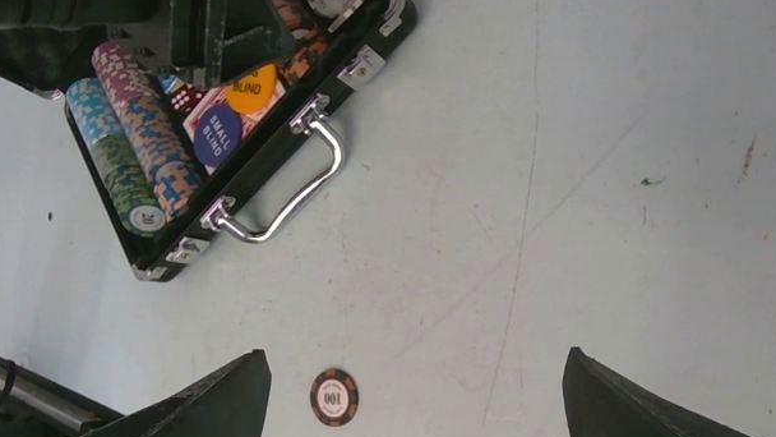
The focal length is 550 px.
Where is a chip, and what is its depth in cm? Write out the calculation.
Pixel: (333, 391)
Edges: (334, 368), (334, 426)
Size in the image = 426 - 368 = 58 px
Real size ≈ 4.0 cm
Depth = focal length × real size / size in the image = 550 × 4.0 / 58 = 37.9 cm
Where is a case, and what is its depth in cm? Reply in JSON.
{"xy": [372, 27], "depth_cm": 34.5}
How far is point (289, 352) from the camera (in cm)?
41.1
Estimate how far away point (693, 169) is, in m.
0.29
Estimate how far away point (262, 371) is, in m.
0.14
